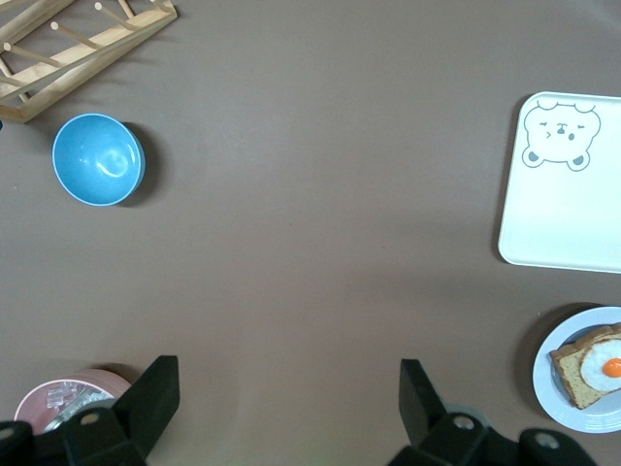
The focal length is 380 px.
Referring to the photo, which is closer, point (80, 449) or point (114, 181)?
point (80, 449)

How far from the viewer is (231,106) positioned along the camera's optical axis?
0.59 metres

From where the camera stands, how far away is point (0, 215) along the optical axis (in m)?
0.63

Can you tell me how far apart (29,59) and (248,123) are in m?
0.36

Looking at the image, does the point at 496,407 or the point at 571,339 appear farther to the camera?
the point at 496,407

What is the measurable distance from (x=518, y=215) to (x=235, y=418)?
595 mm

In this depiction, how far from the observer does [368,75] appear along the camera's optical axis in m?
0.57

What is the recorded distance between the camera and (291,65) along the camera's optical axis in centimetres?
57.4

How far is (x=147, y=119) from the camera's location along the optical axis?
0.59m

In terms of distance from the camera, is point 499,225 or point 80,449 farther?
point 499,225

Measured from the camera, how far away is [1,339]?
66.2cm

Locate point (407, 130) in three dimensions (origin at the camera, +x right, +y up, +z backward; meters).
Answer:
(0.145, 0.166, -0.584)

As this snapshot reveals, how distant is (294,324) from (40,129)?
522mm

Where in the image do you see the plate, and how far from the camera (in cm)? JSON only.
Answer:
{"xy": [548, 374], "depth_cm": 61.0}

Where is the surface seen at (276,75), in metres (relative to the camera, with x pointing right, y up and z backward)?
(-0.058, 0.249, -0.577)

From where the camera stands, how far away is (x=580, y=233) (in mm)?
597

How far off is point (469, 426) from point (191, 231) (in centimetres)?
57.5

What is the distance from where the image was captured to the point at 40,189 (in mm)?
618
